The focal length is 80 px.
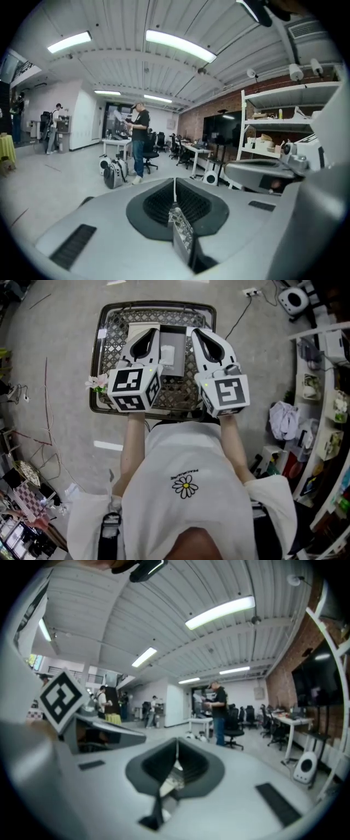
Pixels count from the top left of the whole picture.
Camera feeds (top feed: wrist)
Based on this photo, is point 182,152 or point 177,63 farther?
point 182,152

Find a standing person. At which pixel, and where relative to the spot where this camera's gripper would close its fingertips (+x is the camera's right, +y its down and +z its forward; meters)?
(139,137), offset (-0.645, -0.074, 1.379)

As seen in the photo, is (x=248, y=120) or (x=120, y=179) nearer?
(x=248, y=120)

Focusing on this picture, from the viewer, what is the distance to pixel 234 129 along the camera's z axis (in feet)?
4.613

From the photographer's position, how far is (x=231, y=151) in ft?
5.940

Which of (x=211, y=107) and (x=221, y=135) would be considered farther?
(x=211, y=107)

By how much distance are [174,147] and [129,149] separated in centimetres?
182.7

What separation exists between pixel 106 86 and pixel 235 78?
479.9 centimetres

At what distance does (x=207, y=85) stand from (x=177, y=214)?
10.546 feet

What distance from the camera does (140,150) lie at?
5.036 feet

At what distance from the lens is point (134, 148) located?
150.5 cm

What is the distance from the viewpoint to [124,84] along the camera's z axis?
2720mm

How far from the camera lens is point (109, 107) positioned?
13.476ft

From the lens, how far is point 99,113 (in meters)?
3.577

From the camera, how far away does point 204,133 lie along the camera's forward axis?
87.18 inches

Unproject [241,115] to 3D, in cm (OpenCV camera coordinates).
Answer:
(128.3, -42.5, 126.8)

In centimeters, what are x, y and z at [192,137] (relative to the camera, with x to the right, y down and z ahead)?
(84.7, -2.5, 355.0)

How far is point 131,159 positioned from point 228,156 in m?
2.955
